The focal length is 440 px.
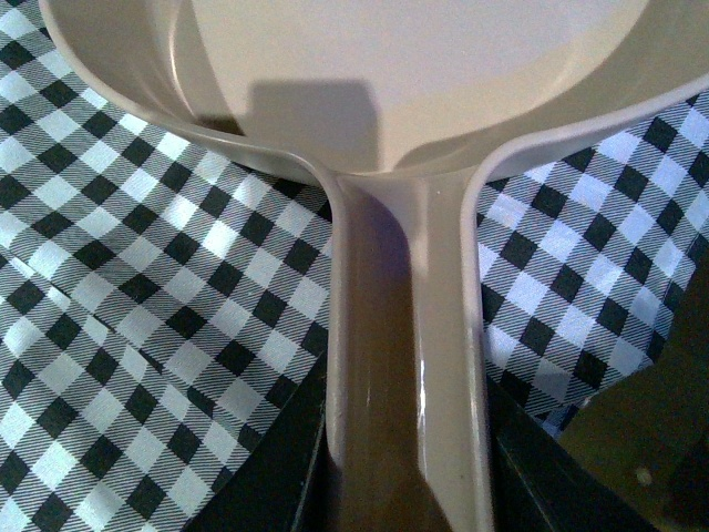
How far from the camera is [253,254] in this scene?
0.148 m

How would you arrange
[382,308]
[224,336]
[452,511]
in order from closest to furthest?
[452,511]
[382,308]
[224,336]

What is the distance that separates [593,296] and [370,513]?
104 mm

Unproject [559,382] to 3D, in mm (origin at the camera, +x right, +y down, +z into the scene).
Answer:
(64, 34, 136)

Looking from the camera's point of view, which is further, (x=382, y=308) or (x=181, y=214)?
(x=181, y=214)

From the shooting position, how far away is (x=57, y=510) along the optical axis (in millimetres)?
135

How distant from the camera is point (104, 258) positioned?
14.5 cm

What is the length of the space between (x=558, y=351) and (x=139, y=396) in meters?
0.134

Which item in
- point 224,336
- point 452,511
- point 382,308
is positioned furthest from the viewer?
point 224,336

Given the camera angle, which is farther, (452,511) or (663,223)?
(663,223)

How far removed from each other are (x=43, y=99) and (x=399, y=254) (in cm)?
15.8

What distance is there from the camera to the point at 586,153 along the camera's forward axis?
15.0cm

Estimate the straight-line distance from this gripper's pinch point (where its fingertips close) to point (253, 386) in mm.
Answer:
53

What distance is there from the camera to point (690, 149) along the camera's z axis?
15.1 cm

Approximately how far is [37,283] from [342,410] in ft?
0.444

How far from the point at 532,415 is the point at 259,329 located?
0.290 ft

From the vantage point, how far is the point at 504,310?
0.141 meters

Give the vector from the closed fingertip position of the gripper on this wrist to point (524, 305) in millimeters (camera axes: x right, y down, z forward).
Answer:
(46, -11, 40)

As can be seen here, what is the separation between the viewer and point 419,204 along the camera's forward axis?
0.350 feet

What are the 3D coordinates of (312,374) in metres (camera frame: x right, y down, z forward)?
(-0.008, 0.020, 0.084)

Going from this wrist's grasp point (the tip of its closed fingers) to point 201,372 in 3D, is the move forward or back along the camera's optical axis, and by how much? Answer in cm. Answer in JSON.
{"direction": "forward", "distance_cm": 3.0}

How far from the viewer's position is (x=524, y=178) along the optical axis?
0.490 ft

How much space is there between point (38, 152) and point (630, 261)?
209 mm

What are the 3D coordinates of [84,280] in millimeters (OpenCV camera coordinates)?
(-85, 3, 139)

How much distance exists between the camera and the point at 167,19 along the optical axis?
6.71 inches

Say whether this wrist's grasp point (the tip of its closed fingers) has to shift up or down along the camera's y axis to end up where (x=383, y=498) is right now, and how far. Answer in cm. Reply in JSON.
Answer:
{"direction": "down", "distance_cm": 2.0}

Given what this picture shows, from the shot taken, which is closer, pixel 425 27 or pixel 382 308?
pixel 382 308
